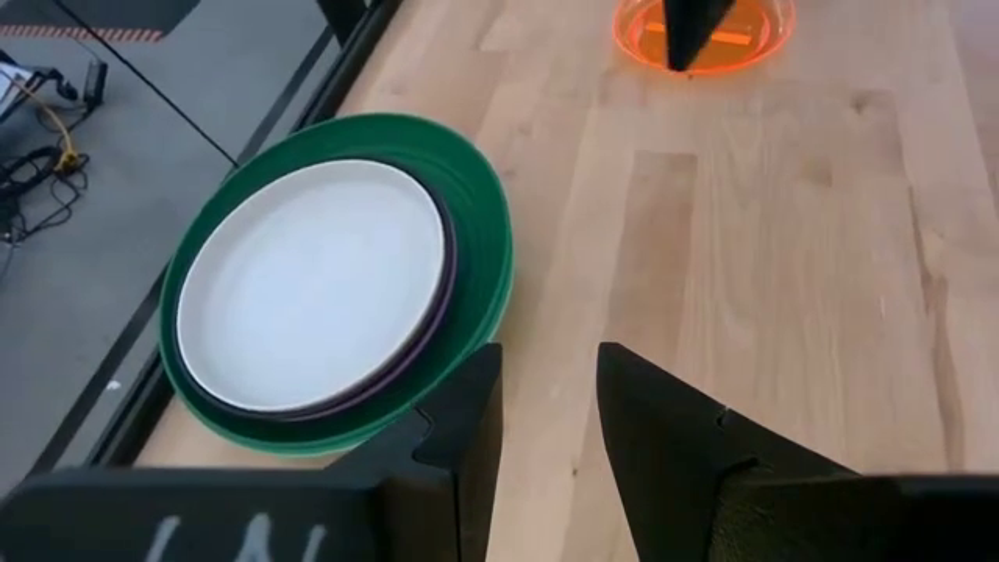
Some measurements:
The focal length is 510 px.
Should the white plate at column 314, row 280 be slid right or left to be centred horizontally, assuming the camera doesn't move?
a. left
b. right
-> b. right
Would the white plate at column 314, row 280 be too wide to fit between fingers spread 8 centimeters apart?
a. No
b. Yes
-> b. Yes
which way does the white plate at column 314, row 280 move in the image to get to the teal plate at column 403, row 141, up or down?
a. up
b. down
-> a. up
